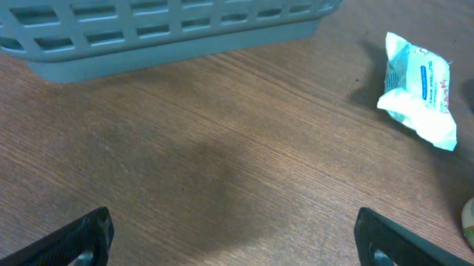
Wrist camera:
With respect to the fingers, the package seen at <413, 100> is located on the right.
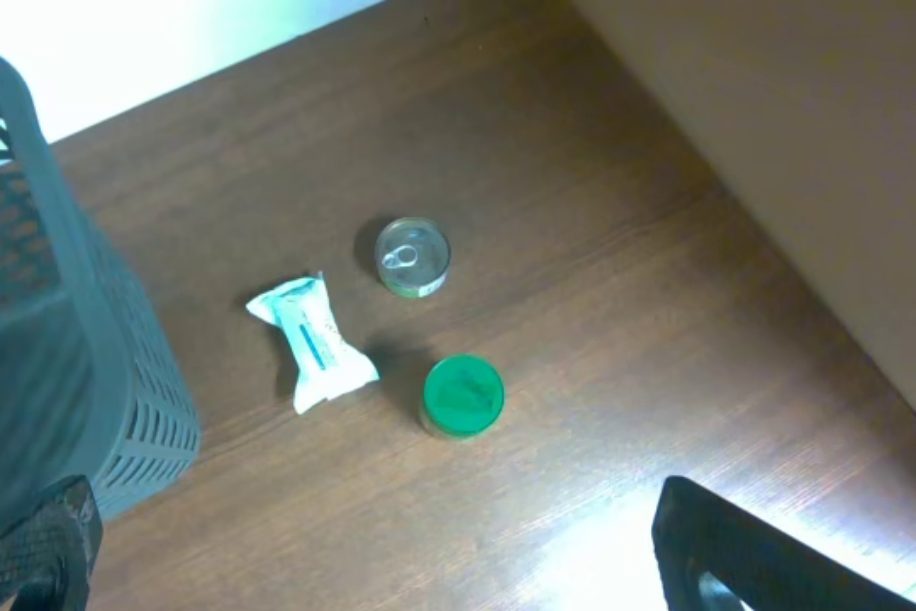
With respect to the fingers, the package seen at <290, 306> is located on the left.
